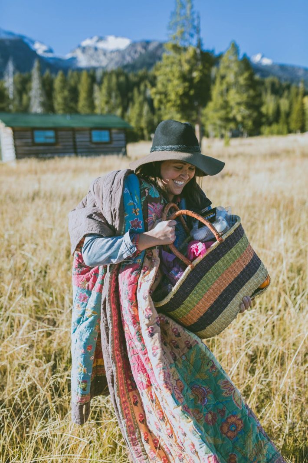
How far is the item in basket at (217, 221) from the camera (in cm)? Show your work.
Edges: (190, 233), (231, 214)
True size ≈ 21.1 cm
Size in the image = sqrt((231 - 190)^2 + (233 - 214)^2) = 45 px
Focal length ≈ 310 px
Distance = focal length * true size / size in the image = 310 * 21.1 / 45 = 145.4 cm
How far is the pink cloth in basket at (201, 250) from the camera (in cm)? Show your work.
Edges: (188, 244), (213, 244)
True size ≈ 10.9 cm
Size in the image = 213 - 188 = 25 px
Distance = focal length * true size / size in the image = 310 * 10.9 / 25 = 135.2 cm
